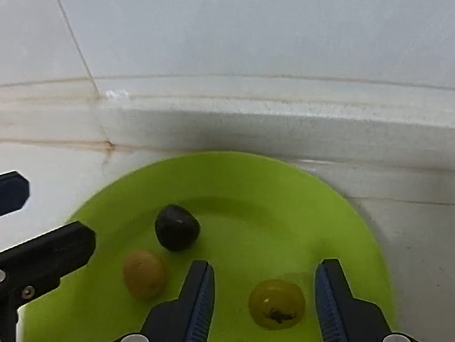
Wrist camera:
After the wrist spins the camera half a turn around its viewing axis, where would the yellow-green fruit at column 274, row 300 be relative to the dark purple fruit at column 177, row 229: left or right?
=> left
If a vertical crop line were drawn between the dark purple fruit at column 177, row 229 and the yellow-green fruit at column 274, row 300, which side, right or left, should you keep to retain the dark purple fruit at column 177, row 229?
=> left
